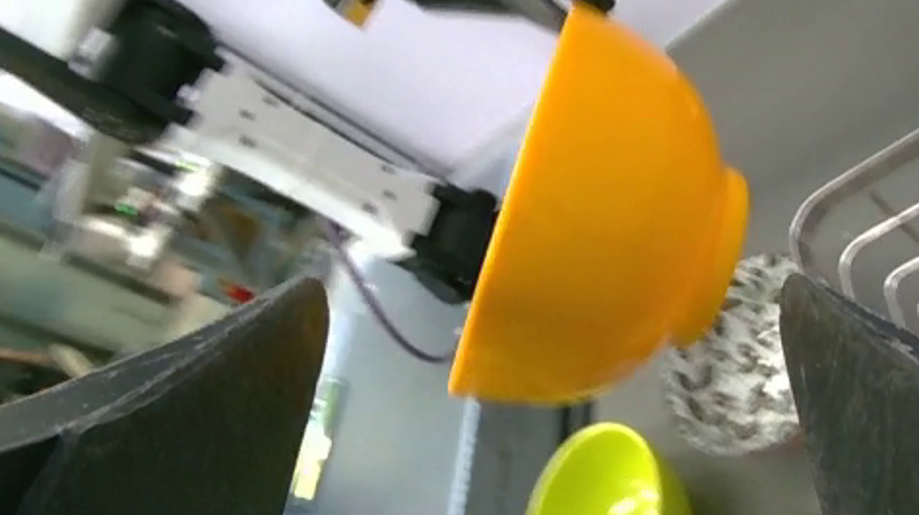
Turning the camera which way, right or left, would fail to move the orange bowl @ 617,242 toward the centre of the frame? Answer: Left
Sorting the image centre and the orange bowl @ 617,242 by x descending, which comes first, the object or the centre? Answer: The object
